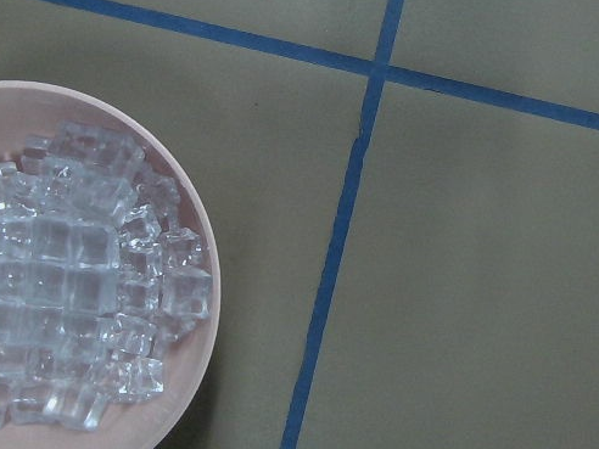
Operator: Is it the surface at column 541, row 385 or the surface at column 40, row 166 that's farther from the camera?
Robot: the surface at column 541, row 385
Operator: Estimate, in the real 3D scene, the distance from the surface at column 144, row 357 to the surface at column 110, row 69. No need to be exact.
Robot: 0.18 meters
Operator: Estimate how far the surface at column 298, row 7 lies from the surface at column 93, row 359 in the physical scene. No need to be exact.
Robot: 0.25 meters
